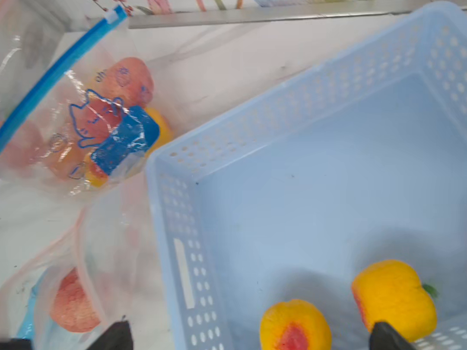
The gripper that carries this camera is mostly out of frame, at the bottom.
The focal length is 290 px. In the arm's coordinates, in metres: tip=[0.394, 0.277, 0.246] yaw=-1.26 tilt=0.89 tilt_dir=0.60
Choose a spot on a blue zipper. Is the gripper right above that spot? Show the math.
Blue zipper: at (46, 85)
Spot straight below the gripper: (317, 316)
Error right in the picture ≈ -0.276 m
Error up in the picture ≈ 0.222 m
Picture right, in the arm's axes = (cos(yaw), sin(yaw)) = (cos(-1.26), sin(-1.26)) = (0.306, -0.952)
Picture up, in the arm's axes = (-sin(yaw), cos(yaw)) = (0.952, 0.306)
Move = error right * picture right + error up * picture up = -0.276 * (0.306, -0.952) + 0.222 * (0.952, 0.306) = (0.127, 0.331) m
Target = tip + move = (0.394, 0.277) + (0.127, 0.331) = (0.521, 0.608) m
Distance to move = sqrt(0.127^2 + 0.331^2) = 0.355 m
Lined up (within 0.02 m)? 0.355 >= 0.02, so no
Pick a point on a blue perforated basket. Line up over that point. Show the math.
Blue perforated basket: at (426, 45)
Spot straight below the gripper: (317, 316)
Error right in the picture ≈ 0.128 m
Error up in the picture ≈ 0.235 m
Picture right, in the arm's axes = (cos(yaw), sin(yaw)) = (cos(-1.26), sin(-1.26)) = (0.306, -0.952)
Picture up, in the arm's axes = (-sin(yaw), cos(yaw)) = (0.952, 0.306)
Move = error right * picture right + error up * picture up = 0.128 * (0.306, -0.952) + 0.235 * (0.952, 0.306) = (0.263, -0.050) m
Target = tip + move = (0.394, 0.277) + (0.263, -0.050) = (0.657, 0.227) m
Distance to move = sqrt(0.263^2 + (-0.050)^2) = 0.268 m
Already lined up (within 0.02 m)? 0.268 >= 0.02, so no
